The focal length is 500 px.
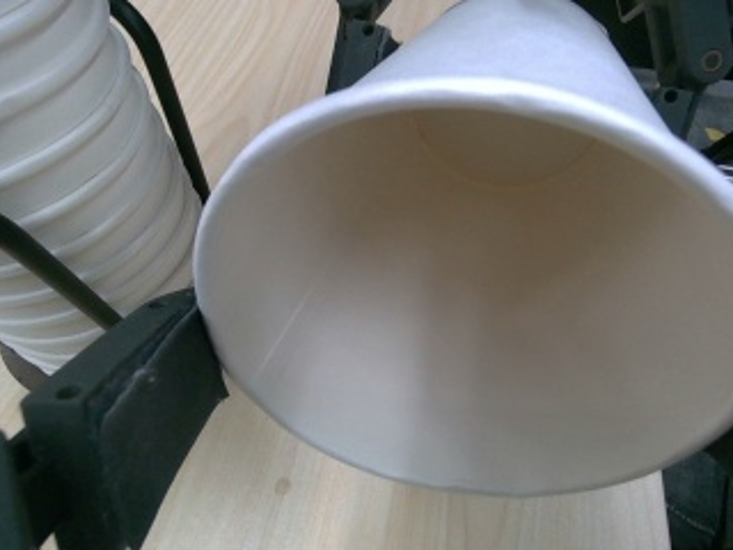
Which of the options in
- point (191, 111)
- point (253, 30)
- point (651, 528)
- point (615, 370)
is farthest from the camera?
point (253, 30)

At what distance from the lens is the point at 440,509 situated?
0.627ft

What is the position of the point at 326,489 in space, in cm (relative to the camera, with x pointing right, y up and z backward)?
(-1.5, -8.4, -19.5)

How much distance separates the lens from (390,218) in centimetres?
13.1

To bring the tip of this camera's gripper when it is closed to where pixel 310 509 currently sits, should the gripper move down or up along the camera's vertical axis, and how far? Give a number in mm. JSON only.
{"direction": "down", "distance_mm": 82}

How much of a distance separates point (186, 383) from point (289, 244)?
0.03 m

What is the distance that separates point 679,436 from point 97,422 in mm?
84

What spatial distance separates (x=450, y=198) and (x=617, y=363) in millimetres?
68

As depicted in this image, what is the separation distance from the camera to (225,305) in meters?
0.08

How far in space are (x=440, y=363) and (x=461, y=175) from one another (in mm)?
60

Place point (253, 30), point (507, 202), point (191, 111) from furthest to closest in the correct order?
point (253, 30)
point (191, 111)
point (507, 202)

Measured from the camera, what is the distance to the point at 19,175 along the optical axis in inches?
4.64

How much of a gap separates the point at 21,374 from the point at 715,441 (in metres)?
0.24

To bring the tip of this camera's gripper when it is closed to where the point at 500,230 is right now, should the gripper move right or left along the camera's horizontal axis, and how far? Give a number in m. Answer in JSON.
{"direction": "right", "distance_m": 0.022}

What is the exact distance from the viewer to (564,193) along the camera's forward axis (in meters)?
0.12

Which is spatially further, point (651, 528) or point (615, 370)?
point (651, 528)

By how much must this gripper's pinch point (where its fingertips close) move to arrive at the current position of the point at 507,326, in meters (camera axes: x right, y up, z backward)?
(0.018, -0.005, -0.004)

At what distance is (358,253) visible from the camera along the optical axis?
0.394ft

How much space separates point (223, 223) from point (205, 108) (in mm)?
281

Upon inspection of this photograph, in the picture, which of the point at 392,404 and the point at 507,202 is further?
the point at 507,202

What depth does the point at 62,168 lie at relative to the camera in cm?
12.5

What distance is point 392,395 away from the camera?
0.11 m

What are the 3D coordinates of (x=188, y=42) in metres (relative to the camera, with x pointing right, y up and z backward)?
(-0.128, 0.169, -0.366)

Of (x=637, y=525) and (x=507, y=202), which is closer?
(x=507, y=202)

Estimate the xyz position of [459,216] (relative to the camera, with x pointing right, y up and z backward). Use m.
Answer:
(0.026, 0.017, -0.140)

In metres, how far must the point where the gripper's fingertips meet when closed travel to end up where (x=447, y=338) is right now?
0.01

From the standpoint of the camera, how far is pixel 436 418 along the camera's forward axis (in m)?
0.10
